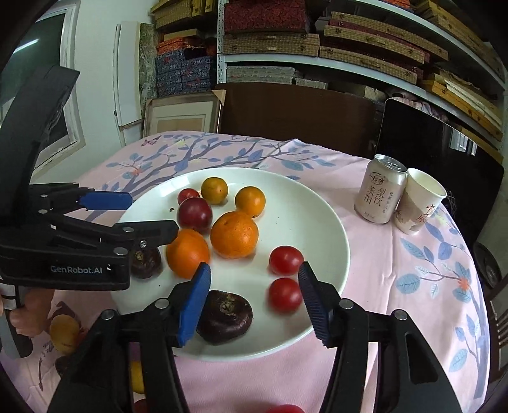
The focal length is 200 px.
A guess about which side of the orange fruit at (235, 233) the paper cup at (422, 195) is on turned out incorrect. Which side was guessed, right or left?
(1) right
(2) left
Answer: 2
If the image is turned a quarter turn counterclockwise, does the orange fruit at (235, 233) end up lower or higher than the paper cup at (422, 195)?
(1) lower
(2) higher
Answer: 1
